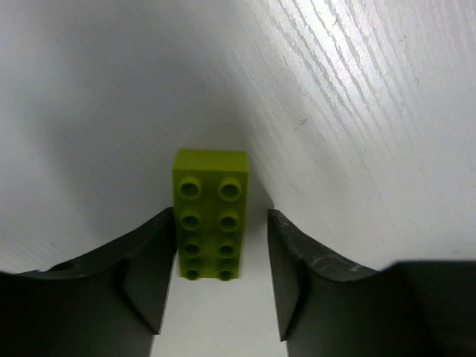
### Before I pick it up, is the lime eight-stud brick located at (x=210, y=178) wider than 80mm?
No.

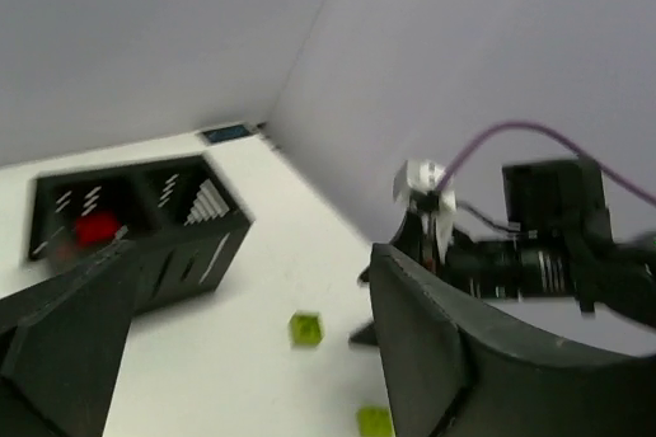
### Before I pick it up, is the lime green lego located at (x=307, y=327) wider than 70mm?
No.

